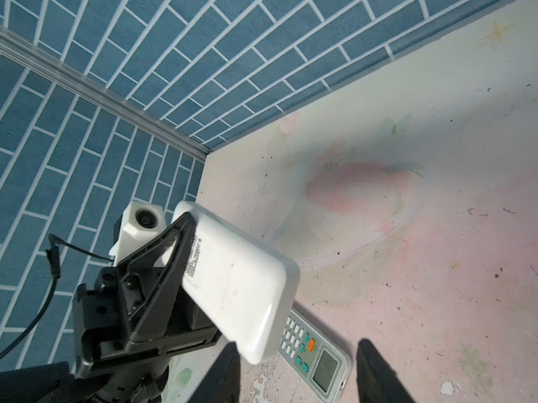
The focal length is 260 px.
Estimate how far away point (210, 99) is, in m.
0.582
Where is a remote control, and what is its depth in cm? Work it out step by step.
Location: (319, 361)
Opposite edges: (297, 372), (327, 337)
Apparent span = √((327 − 297)² + (372 − 337)²) = 46 px
Physical span ≈ 5.8 cm
Depth = focal length × physical span ÷ apparent span = 260 × 5.8 ÷ 46 = 32.8 cm
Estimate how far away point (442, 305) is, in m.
0.258
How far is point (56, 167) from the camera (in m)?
0.523
